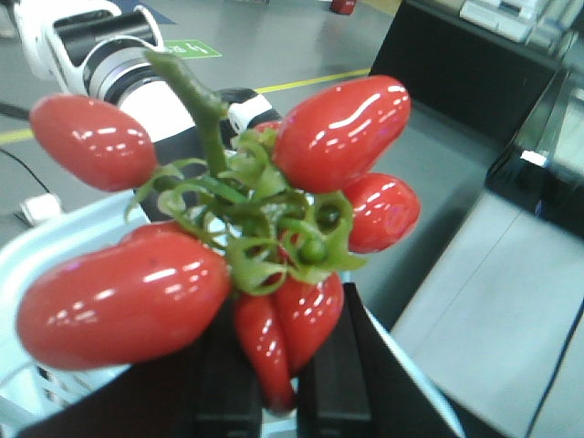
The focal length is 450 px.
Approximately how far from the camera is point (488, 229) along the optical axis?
773 millimetres

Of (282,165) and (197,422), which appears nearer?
(197,422)

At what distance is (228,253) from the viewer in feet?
0.299

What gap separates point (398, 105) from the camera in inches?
3.95

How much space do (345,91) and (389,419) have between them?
6.5cm

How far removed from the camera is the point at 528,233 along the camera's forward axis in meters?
0.738

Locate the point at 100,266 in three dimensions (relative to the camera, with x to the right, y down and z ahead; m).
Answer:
(-0.031, 0.012, 0.078)

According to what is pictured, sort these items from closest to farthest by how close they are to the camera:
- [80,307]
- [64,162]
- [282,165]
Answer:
1. [80,307]
2. [282,165]
3. [64,162]

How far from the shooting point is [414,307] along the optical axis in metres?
0.913

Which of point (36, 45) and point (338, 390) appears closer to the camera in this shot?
point (338, 390)

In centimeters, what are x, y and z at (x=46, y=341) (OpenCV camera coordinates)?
(-3.9, 2.4, 7.5)

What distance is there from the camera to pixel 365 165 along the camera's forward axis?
3.85 inches

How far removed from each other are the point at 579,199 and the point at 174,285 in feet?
2.439

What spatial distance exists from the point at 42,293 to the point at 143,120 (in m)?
0.226

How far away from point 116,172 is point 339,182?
2.24 inches

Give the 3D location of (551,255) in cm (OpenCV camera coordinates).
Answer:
(43.5, 9.3, 73.0)

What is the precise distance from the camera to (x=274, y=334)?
0.288 ft

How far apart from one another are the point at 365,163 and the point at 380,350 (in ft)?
0.128

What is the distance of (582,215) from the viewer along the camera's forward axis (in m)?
0.672

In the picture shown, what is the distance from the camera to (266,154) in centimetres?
9.8

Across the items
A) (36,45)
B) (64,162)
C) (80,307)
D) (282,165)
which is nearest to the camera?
(80,307)

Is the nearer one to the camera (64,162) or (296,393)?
(296,393)
